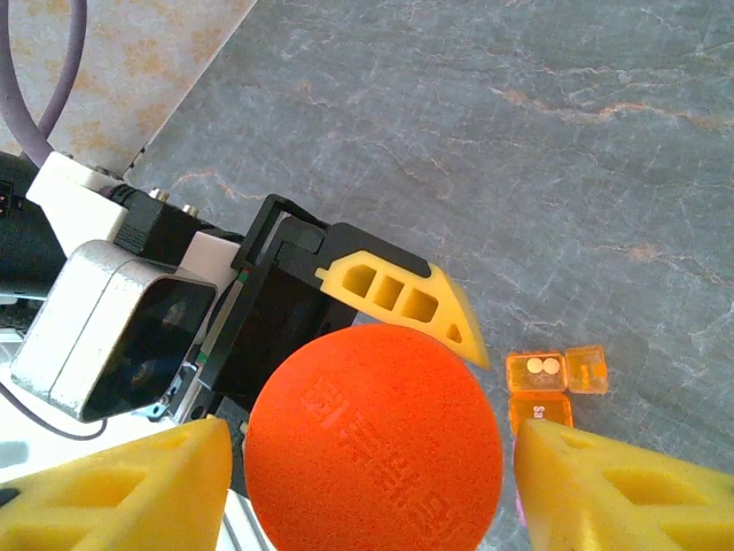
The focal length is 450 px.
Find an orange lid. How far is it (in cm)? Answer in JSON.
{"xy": [373, 444], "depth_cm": 8.2}
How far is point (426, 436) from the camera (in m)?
0.082
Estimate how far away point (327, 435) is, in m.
0.083
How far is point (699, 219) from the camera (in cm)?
29.8
